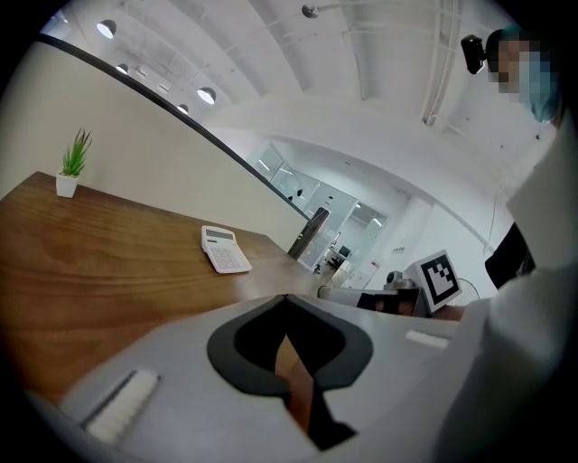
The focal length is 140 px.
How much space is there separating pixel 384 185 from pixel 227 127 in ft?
15.01

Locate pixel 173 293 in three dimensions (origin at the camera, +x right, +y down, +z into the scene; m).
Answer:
(-0.175, 0.098, 0.163)

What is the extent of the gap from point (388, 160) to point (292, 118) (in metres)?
2.06

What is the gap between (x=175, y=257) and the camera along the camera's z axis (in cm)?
22.6

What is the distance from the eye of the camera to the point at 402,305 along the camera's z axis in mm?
130

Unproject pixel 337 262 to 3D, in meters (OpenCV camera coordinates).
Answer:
(1.449, 0.968, 3.820)

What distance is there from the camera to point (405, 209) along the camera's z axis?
256.2cm

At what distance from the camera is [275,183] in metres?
4.25

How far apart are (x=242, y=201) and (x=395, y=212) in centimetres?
375.8

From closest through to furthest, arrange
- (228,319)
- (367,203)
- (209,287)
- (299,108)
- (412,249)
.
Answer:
(228,319) → (209,287) → (412,249) → (299,108) → (367,203)

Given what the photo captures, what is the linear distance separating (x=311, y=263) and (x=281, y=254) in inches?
125.29

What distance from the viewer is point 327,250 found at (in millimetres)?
3698

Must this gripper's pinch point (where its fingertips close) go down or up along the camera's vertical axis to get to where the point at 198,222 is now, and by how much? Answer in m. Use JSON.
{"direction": "up", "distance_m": 0.080}

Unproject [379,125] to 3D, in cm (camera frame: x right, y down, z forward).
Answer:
(154.4, -176.1, 170.3)

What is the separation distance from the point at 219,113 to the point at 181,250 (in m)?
5.20

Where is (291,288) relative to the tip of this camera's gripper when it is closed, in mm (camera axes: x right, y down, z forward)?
(3, 138, 316)

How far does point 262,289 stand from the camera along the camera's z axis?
32.8 cm

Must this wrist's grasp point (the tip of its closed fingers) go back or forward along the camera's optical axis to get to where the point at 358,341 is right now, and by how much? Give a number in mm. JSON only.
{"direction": "back", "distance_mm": 63}

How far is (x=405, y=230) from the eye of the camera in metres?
2.09

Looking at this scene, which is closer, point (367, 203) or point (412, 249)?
point (412, 249)

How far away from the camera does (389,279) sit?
0.604ft

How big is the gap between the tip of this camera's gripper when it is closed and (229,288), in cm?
21.0

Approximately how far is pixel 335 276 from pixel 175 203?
12.666 feet

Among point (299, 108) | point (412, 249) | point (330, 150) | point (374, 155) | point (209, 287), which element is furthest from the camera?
point (299, 108)

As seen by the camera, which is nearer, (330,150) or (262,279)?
(262,279)

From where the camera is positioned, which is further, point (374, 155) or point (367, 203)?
point (367, 203)

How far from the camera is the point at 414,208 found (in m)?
2.10
